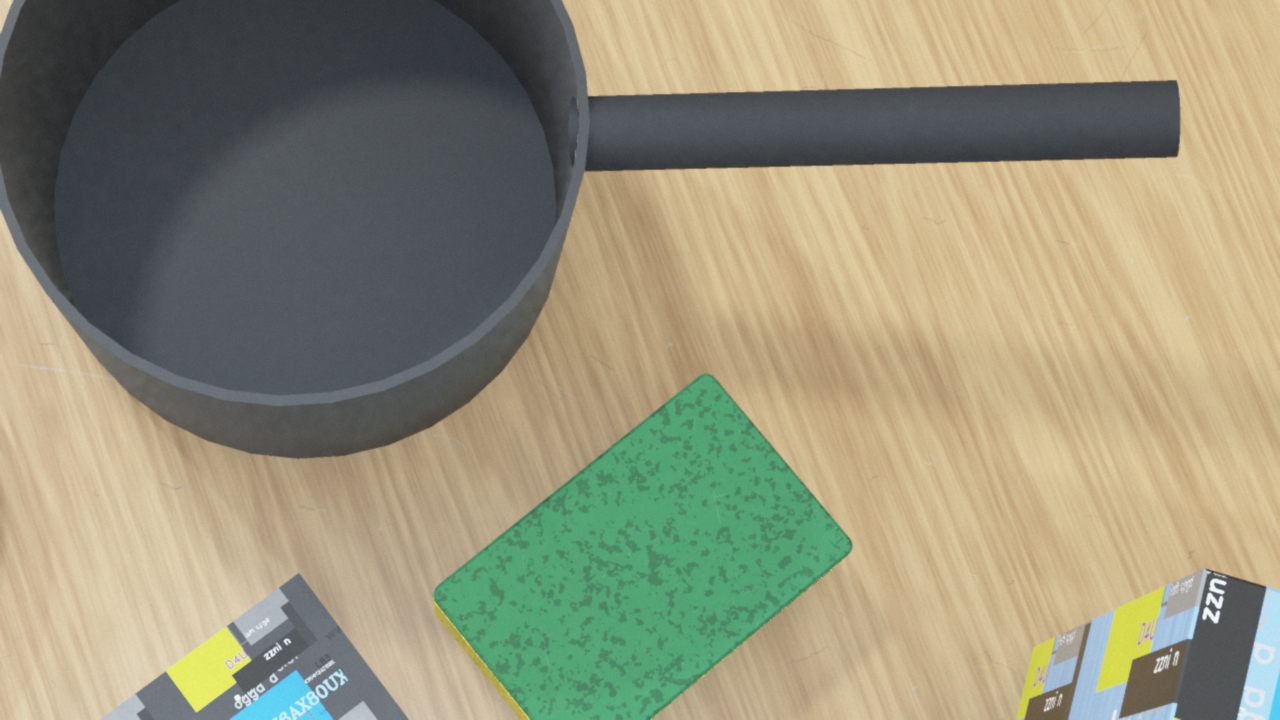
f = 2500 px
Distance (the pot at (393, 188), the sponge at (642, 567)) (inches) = 6.0
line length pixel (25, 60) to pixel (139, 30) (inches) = 3.2
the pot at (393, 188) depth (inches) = 31.5
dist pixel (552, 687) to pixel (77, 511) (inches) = 6.3
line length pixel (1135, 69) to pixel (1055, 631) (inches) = 7.5
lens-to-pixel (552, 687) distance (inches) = 29.0
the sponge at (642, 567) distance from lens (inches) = 29.4
